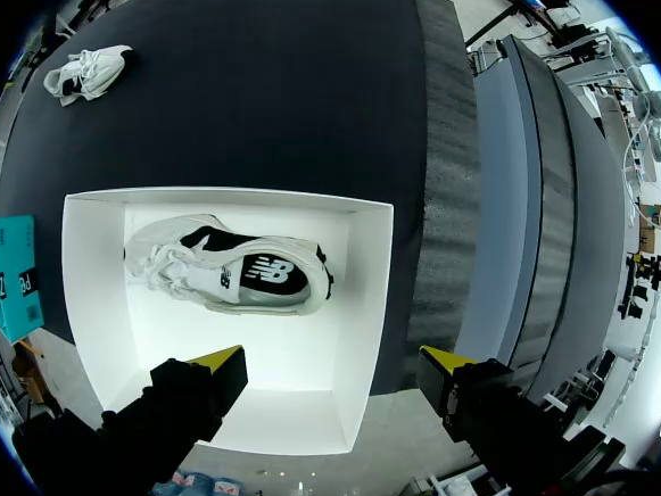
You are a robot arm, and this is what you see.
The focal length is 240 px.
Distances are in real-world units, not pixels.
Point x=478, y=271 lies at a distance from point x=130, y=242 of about 64.3cm.
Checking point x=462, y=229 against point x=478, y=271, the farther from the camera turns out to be point x=478, y=271.
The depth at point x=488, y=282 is 47.3cm.
